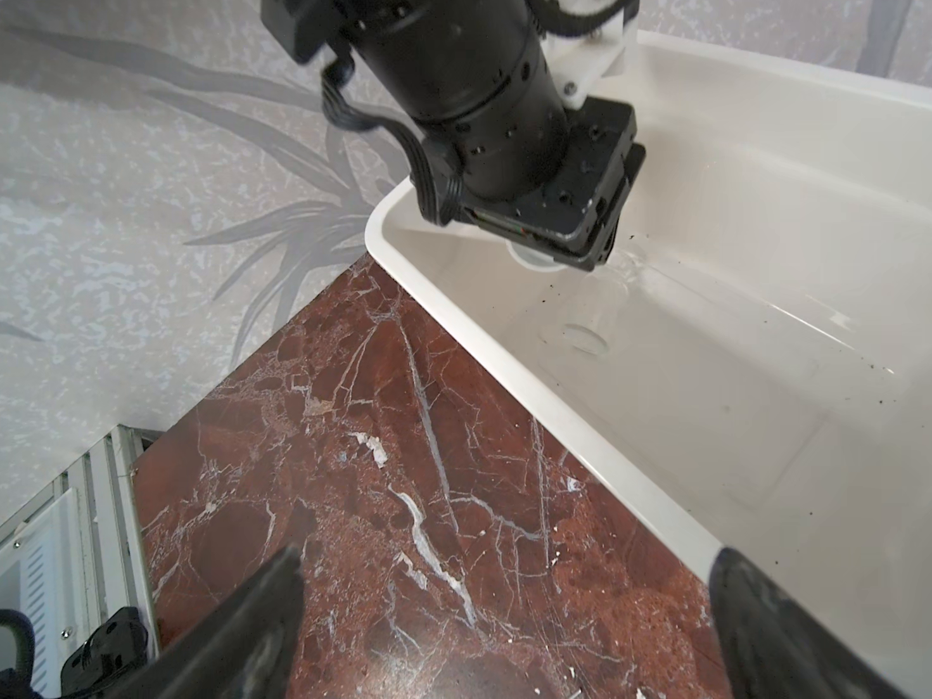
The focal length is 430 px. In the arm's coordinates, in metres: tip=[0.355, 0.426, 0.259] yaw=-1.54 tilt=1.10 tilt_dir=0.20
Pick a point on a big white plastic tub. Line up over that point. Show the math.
Big white plastic tub: pixel (830, 370)
Spot straight below the gripper: (609, 612)
Gap right in the picture ≈ 0.182 m
Gap up in the picture ≈ 0.137 m
Picture right, in the arm's axes = (cos(yaw), sin(yaw)) = (cos(-1.54), sin(-1.54)) = (0.031, -1.000)
Picture up, in the arm's axes = (-sin(yaw), cos(yaw)) = (1.000, 0.031)
Move = gap right × picture right + gap up × picture up = 0.182 × (0.031, -1.000) + 0.137 × (1.000, 0.031) = (0.143, -0.178) m
New position = tip + move = (0.355, 0.426) + (0.143, -0.178) = (0.498, 0.248) m
Length of the move = √(0.143² + (-0.178)²) = 0.228 m
Already lined up (within 0.02 m)? 0.228 ≥ 0.02, so no
